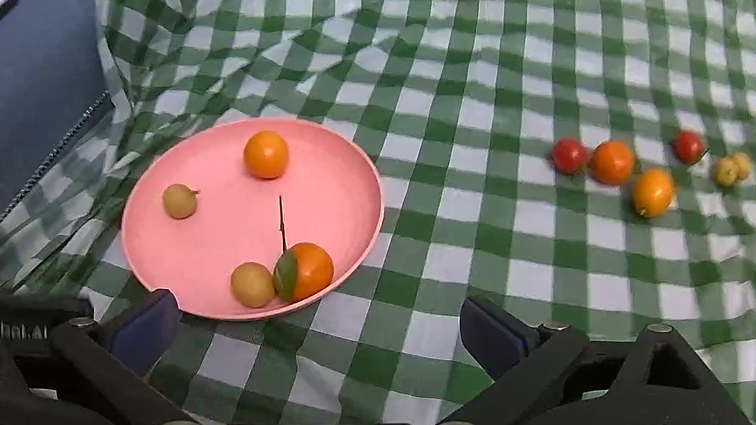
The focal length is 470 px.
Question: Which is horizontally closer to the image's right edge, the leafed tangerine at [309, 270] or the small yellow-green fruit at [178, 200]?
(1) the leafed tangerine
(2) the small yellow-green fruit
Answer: 1

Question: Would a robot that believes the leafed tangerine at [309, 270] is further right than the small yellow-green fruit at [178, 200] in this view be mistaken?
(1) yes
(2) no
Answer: 2

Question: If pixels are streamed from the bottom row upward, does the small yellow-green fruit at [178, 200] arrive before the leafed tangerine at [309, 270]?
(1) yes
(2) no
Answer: 2

